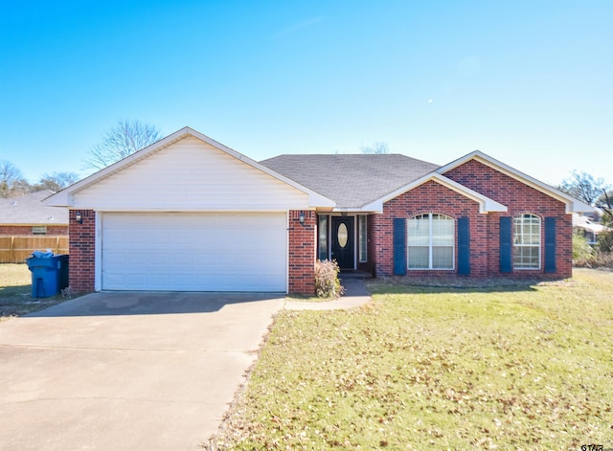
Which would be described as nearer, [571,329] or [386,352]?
[386,352]

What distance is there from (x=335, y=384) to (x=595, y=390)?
3.13 meters

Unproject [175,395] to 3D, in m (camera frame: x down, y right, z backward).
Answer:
(1.93, -1.48, -3.80)

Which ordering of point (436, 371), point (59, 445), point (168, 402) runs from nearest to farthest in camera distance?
point (59, 445) < point (168, 402) < point (436, 371)

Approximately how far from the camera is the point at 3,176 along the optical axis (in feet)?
153

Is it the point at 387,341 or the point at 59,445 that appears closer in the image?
the point at 59,445

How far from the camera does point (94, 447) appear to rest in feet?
9.49

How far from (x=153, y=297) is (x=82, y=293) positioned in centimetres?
223

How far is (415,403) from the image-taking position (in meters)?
3.68

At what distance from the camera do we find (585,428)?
3242mm

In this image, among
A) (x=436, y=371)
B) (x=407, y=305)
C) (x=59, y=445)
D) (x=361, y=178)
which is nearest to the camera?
(x=59, y=445)

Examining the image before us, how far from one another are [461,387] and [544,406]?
0.83 meters

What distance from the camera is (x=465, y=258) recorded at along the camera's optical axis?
11.9m

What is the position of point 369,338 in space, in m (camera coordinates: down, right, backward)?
(1.97, 1.09, -5.83)

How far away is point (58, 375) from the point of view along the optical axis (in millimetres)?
4309

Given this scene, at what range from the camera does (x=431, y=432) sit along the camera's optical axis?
3.15 m

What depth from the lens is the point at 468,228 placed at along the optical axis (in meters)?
11.9

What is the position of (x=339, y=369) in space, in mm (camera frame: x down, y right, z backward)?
(1947, 448, -4539)

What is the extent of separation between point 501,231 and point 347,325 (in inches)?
342

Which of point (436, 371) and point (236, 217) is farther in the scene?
point (236, 217)

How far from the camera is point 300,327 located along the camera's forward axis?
6375mm

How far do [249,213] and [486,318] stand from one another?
6.33 meters

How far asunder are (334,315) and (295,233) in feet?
9.20
